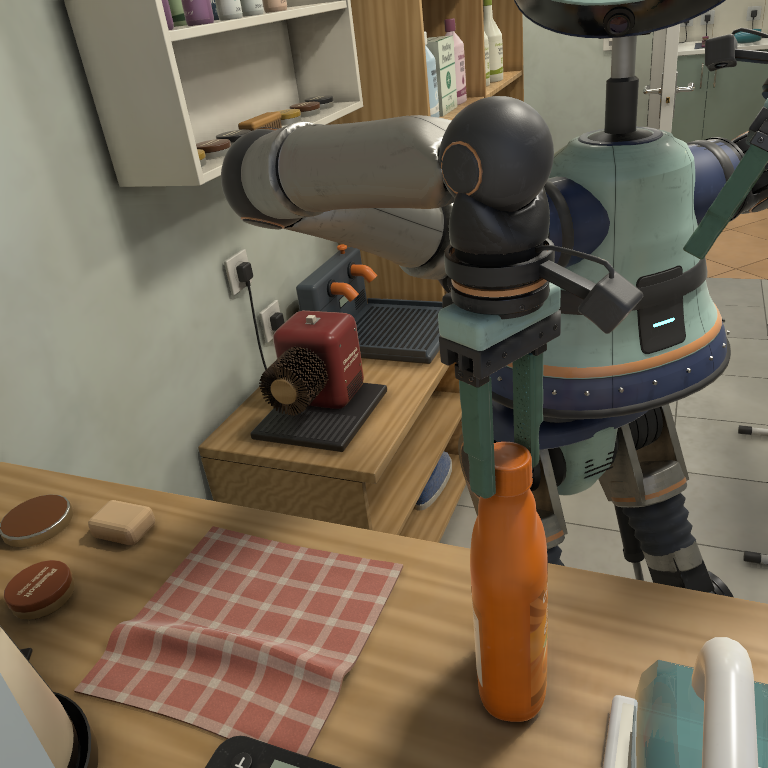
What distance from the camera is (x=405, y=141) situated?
44.0cm

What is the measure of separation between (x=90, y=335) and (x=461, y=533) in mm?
1275

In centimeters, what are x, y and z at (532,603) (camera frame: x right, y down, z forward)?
(11.4, 16.8, 54.3)

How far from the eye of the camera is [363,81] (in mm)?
1848

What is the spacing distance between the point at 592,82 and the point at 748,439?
6.096 feet

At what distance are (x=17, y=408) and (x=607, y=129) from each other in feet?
3.201

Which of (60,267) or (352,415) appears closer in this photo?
(60,267)

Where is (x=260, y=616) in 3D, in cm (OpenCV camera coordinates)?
(-13.1, 24.7, 75.2)

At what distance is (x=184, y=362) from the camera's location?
1520mm

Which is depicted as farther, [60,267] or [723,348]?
[60,267]

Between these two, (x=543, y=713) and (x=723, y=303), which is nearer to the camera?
(x=543, y=713)

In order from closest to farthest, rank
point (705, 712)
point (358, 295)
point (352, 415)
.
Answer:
point (705, 712) → point (352, 415) → point (358, 295)

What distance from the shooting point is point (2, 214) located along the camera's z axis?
108.4cm

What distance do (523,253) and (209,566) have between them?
57.4 centimetres

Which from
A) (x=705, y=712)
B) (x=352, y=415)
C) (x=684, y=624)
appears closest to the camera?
(x=705, y=712)

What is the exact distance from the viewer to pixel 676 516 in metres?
1.222

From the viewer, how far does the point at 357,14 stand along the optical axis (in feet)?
5.805

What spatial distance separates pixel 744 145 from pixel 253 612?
34.24 inches

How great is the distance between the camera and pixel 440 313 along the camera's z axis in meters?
0.460

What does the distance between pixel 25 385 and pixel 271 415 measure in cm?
57.5

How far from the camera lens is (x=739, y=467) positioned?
2.255 m

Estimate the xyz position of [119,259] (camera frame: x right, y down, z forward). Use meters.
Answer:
(-0.493, -0.232, 1.318)

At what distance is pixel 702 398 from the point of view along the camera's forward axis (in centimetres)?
261.7
